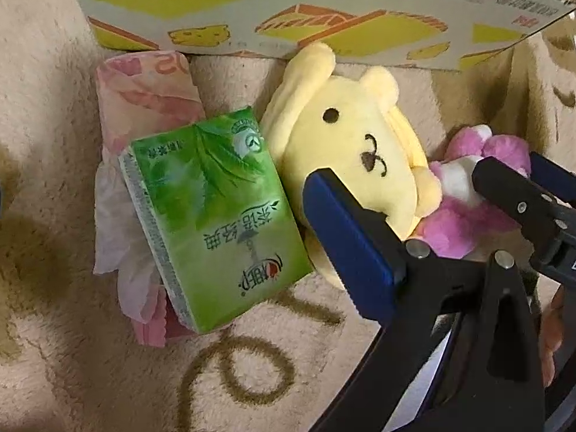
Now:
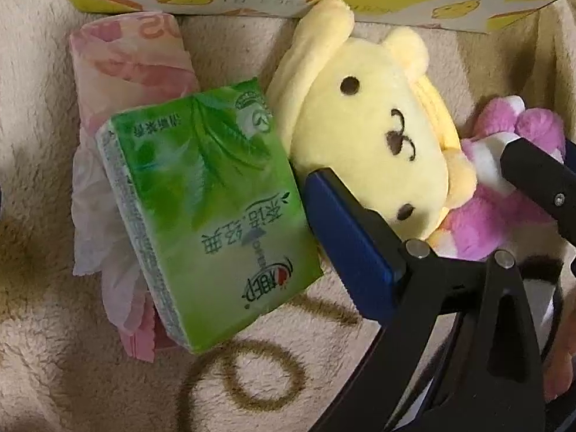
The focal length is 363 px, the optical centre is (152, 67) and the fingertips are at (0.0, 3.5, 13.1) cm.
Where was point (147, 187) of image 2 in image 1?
[160, 197]
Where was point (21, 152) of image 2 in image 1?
[49, 167]
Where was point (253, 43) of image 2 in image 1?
[250, 79]
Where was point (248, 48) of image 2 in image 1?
[246, 84]
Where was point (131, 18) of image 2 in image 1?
[148, 55]
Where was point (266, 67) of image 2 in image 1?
[260, 99]
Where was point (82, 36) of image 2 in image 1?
[108, 69]
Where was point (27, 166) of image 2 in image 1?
[54, 179]
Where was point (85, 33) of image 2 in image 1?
[109, 66]
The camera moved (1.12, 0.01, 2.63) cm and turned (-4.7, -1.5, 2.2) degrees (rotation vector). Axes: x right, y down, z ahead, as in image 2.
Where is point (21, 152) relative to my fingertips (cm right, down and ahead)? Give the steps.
Match in image 1: (49, 167)
Lens distortion: small
Corrected for the turn = (49, 167) rotated by (4.7, 1.5, -2.2) degrees = (64, 139)
Shift in x = 64 − 21 = 43 px
Pixels from centre = 64 − 152 = -88 px
Depth = (focal length × move right − pixels from centre × move ahead) ÷ shift = (363 × 1.12 − (-88) × 2.63) ÷ 43 = (406.56 − (-231.44)) ÷ 43 = 638 ÷ 43 = 14.8 cm
Right of the camera ≈ -5.7 cm
Down from the camera ≈ 3.7 cm
From the fingertips = (right, down, depth) − fingertips = (-5.7, 3.7, 14.8) − (0.0, 3.5, 13.1) = (-5.7, 0.2, 1.7) cm
Is that point where the fingertips would close? no
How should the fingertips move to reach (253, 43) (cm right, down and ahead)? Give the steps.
Match in image 1: (250, 79)
Lens distortion: small
Corrected for the turn = (250, 79) rotated by (4.7, 1.5, -2.2) degrees = (260, 45)
Shift in x = 260 − 253 = 7 px, too small to triangulate
Depth by eye ≈ 15.3 cm
Right of the camera ≈ 4.4 cm
Down from the camera ≈ -1.1 cm
From the fingertips = (right, down, depth) − fingertips = (4.4, -1.1, 15.3) − (0.0, 3.5, 13.1) = (4.4, -4.6, 2.2) cm
Is that point where the fingertips would close? no
